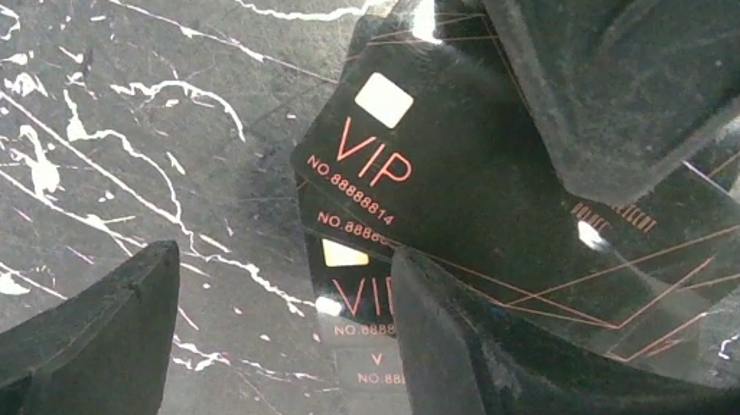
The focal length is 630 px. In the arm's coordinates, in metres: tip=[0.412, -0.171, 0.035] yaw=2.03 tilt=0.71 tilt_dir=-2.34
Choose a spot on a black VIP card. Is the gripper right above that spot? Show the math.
Black VIP card: pixel (419, 153)
Spot straight below the gripper: (299, 238)
Gap right in the picture ≈ 0.030 m
Gap up in the picture ≈ 0.024 m
Picture right, in the arm's axes = (cos(yaw), sin(yaw)) = (cos(2.03), sin(2.03)) = (-0.443, 0.896)
Picture up, in the arm's axes = (-sin(yaw), cos(yaw)) = (-0.896, -0.443)
Move = gap right × picture right + gap up × picture up = 0.030 × (-0.443, 0.896) + 0.024 × (-0.896, -0.443) = (-0.035, 0.016) m
New position = tip + move = (0.412, -0.171) + (-0.035, 0.016) = (0.377, -0.155) m
Length of the move = √((-0.035)² + 0.016²) = 0.038 m
Lined up (within 0.02 m)? 0.038 ≥ 0.02, so no
